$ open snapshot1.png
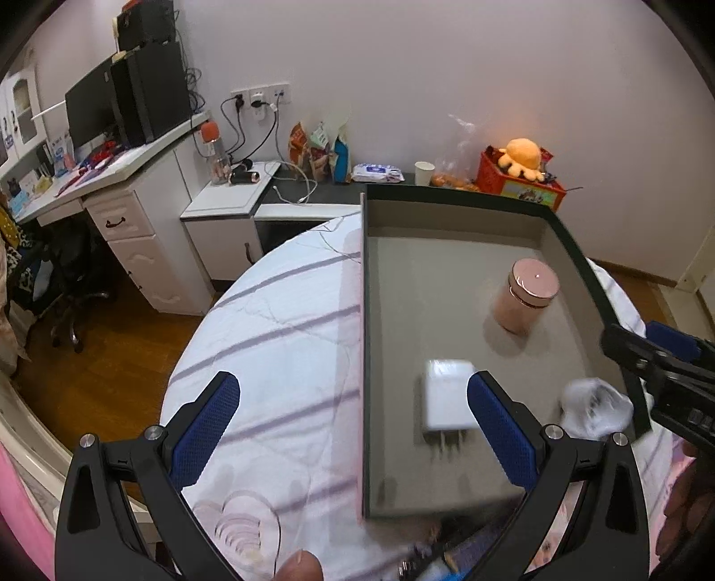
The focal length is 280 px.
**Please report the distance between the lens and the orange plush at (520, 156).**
About 76.4 centimeters.

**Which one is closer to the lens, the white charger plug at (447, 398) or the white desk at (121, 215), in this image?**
Should be the white charger plug.

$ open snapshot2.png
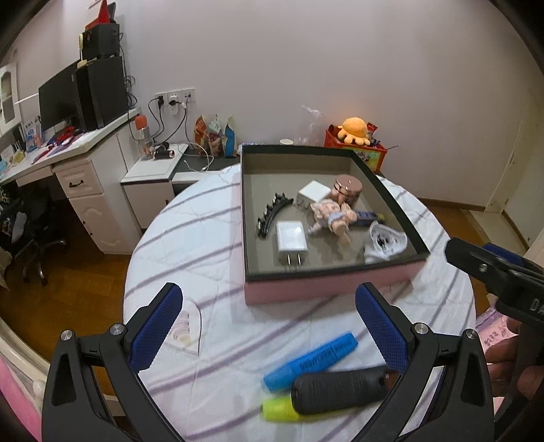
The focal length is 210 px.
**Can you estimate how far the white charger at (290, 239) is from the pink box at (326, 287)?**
approx 7.8 centimeters

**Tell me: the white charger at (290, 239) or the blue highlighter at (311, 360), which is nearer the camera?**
The closer one is the blue highlighter.

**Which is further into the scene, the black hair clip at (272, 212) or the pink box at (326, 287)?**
The black hair clip lies farther out.

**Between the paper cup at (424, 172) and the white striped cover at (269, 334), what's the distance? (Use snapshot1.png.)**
93.8 centimeters or so.

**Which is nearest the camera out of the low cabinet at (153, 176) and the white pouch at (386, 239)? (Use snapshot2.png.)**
The white pouch is closer to the camera.

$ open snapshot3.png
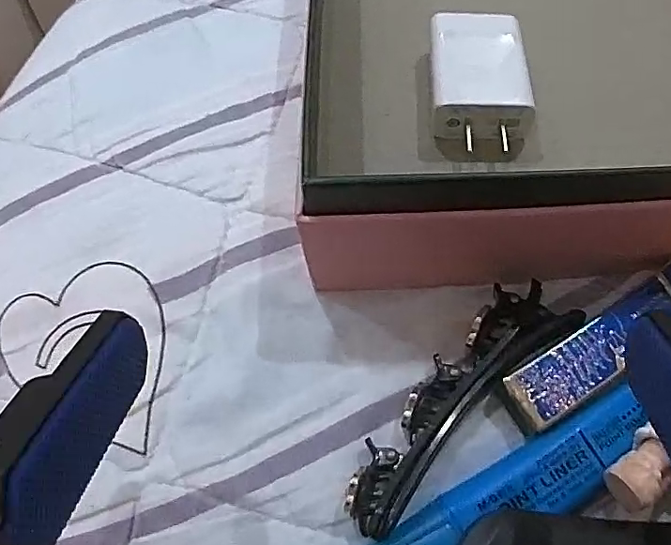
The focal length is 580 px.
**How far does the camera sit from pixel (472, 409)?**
Approximately 17.1 centimeters.

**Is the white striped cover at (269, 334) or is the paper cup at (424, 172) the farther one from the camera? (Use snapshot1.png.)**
The farther one is the paper cup.

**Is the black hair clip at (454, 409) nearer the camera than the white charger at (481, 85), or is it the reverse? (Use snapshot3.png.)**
The black hair clip is the nearer one.

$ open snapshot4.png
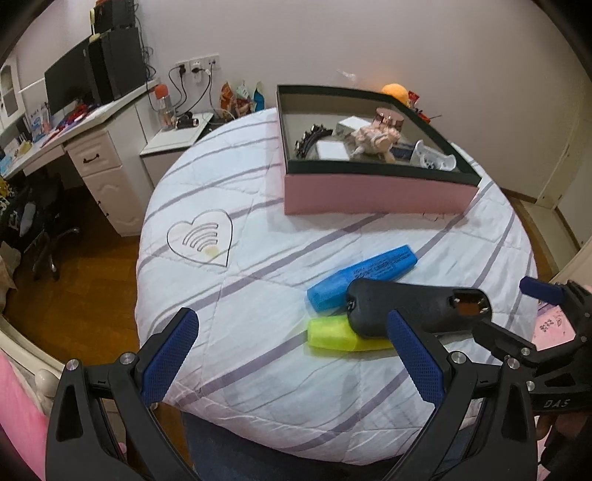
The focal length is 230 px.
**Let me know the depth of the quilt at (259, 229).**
Roughly 20.6 centimeters from the viewpoint.

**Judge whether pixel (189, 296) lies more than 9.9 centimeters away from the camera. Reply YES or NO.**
YES.

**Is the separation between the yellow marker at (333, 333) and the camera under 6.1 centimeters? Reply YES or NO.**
NO.

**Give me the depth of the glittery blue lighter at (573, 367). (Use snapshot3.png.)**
Approximately 16.2 centimeters.

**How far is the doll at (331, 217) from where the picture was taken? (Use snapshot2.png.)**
Roughly 26.4 centimeters from the viewpoint.

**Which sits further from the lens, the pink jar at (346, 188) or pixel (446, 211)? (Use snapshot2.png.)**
It would be pixel (446, 211).

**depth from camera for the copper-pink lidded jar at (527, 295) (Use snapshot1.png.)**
The copper-pink lidded jar at (527, 295) sits about 18.4 centimeters away.

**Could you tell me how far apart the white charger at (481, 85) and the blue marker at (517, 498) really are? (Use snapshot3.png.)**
Around 13.9 centimeters.

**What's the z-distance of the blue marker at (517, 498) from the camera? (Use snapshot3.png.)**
That's 14.9 centimeters.

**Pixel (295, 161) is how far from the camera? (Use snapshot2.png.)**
The depth is 40.9 centimeters.

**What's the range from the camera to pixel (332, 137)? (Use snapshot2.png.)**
105.0 centimeters from the camera.

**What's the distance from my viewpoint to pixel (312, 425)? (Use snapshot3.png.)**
Pixel (312, 425) sits about 17.2 centimeters away.

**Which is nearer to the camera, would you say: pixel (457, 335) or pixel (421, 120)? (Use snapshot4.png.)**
That's pixel (457, 335).

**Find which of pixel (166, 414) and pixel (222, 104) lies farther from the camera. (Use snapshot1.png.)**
Pixel (222, 104) is more distant.

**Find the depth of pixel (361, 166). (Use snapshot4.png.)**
I'd estimate 18.5 centimeters.

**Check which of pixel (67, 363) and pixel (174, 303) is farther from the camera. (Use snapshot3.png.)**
pixel (174, 303)

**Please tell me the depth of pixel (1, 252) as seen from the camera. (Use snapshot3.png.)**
Its depth is about 20.1 centimeters.

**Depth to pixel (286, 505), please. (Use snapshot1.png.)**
Looks like 13.7 centimeters.

